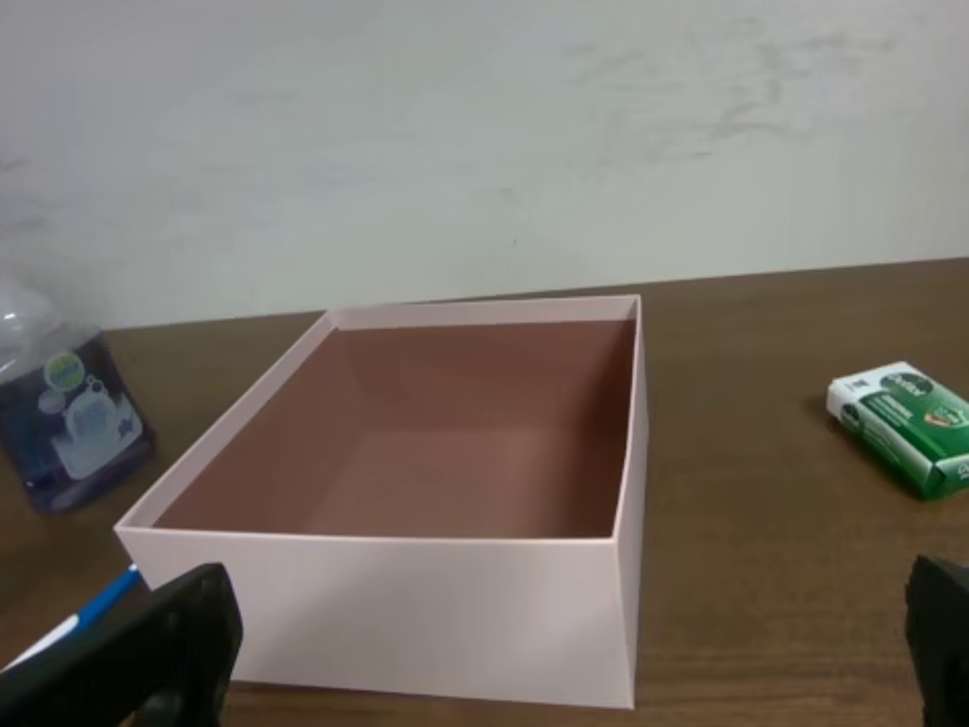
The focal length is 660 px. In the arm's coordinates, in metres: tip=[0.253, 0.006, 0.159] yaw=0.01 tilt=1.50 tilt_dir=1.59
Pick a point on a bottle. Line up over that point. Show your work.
Bottle: pixel (37, 378)
Going straight down, the gripper lands: below the picture
Gap right in the picture ≈ -0.322 m
Gap up in the picture ≈ 0.268 m
Picture right, in the arm's axes = (cos(yaw), sin(yaw)) = (cos(0.01), sin(0.01)) = (1.000, 0.010)
Picture up, in the arm's axes = (-sin(yaw), cos(yaw)) = (-0.010, 1.000)
Move = gap right × picture right + gap up × picture up = -0.322 × (1.000, 0.010) + 0.268 × (-0.010, 1.000) = (-0.325, 0.265) m
Target = tip + move = (0.253, 0.006) + (-0.325, 0.265) = (-0.072, 0.271) m
Distance to move = √((-0.325)² + 0.265²) = 0.419 m
Already lined up (within 0.02 m)? 0.419 ≥ 0.02, so no
